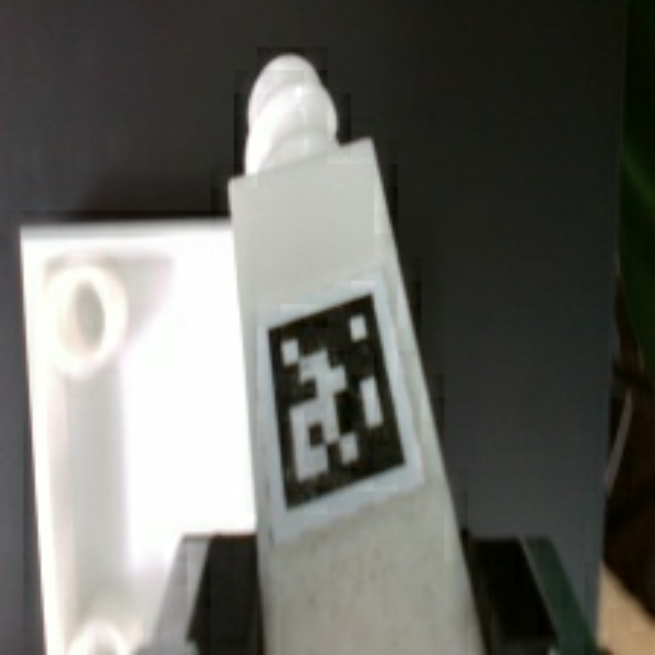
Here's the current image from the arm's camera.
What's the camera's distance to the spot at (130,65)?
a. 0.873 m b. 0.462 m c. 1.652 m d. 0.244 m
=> d
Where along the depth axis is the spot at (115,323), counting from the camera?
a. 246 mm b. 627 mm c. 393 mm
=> a
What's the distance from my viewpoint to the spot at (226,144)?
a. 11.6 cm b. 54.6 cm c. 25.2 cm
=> c
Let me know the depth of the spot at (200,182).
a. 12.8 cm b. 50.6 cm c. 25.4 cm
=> c
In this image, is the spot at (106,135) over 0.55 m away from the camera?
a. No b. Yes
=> a
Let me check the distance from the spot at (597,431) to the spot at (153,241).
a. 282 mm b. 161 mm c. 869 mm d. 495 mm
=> a
